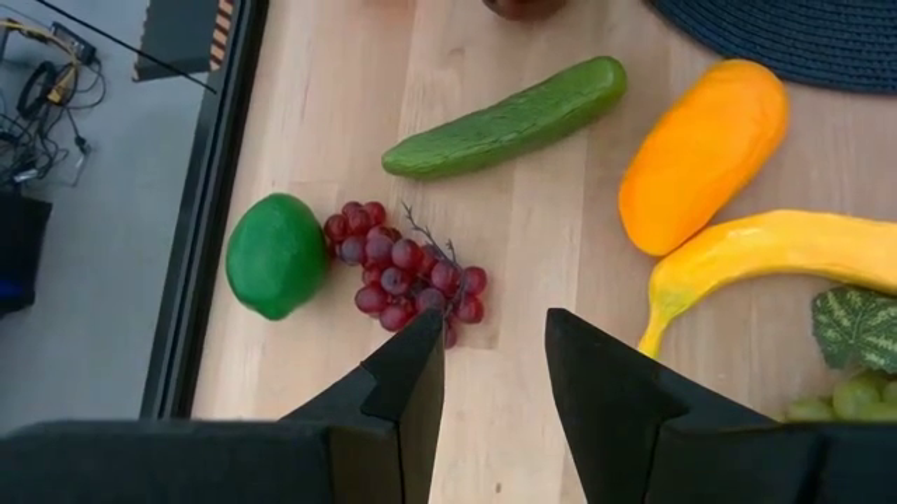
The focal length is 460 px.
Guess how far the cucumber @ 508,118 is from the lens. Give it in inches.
11.0
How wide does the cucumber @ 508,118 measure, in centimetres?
3.4
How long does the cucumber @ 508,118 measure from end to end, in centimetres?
15.5
